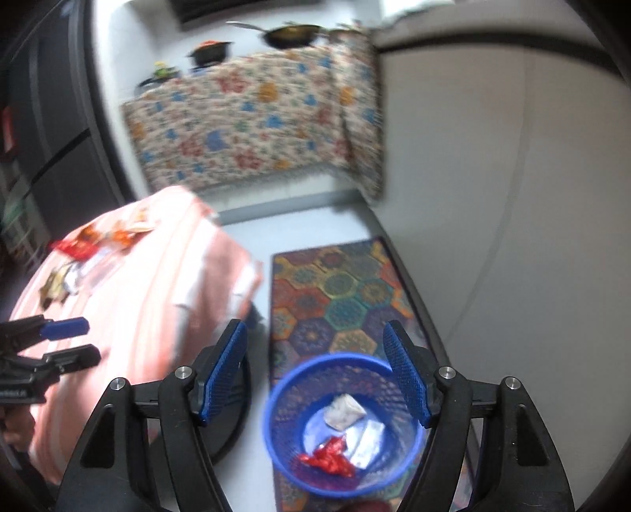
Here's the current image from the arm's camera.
Q: depth from camera for point 501,131
Measure in centimetres. No need to be exact.
A: Close to 22 cm.
Q: In the actual world, point 483,313 is how far from point 365,387? Measure in centimetres. No need to be exact.
A: Close to 27 cm.
Q: Can you tell me whether point 488,125 or point 365,387 is closer to the camera?
A: Point 488,125.
Q: I want the one farther from the camera, point 483,313 or point 248,443.
A: Point 248,443 is further.
Q: does point 117,303 sit closer to the lens than point 437,311 does
(yes/no)
A: Yes.
Q: how far between point 488,125 and point 248,443
Measure in centimetres. No need to be exact.
A: Straight line: 80 cm.
Q: Roughly how far is point 501,131 from point 117,303 in the actual scene? Measure in centimetres. No need to be exact.
A: It's about 57 cm.
